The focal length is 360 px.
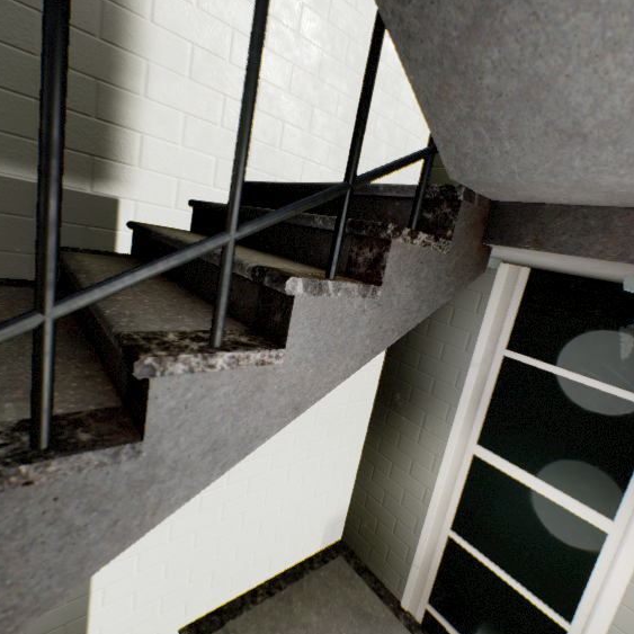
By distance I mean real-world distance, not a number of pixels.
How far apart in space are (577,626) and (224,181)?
153 inches

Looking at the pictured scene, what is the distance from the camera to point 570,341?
8.49 feet

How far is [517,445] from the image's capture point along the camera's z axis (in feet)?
9.38

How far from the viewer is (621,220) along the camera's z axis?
100 cm

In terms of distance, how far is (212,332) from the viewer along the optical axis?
80cm

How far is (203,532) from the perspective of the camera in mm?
2838

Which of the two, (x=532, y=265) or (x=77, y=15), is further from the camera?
(x=532, y=265)

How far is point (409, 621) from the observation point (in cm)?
332

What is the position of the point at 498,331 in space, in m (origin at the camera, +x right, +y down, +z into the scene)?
(1.50, 0.12, 2.91)

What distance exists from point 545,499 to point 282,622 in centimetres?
244

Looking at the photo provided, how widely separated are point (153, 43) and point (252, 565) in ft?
12.9

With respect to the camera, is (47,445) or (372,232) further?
(372,232)

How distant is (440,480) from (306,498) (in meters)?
1.30

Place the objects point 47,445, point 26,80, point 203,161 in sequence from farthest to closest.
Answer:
point 203,161
point 26,80
point 47,445

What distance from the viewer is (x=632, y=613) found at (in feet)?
7.10

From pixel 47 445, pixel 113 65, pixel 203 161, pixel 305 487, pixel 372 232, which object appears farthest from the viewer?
pixel 305 487

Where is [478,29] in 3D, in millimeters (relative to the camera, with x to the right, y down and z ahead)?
(312, -554, 686)

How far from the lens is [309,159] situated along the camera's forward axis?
8.19 feet

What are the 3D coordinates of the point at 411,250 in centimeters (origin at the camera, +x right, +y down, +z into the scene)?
(29, -20, 107)

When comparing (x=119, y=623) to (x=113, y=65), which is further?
(x=119, y=623)

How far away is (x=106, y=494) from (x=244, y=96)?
81 cm

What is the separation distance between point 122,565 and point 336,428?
192 cm

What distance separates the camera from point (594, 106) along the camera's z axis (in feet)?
2.23
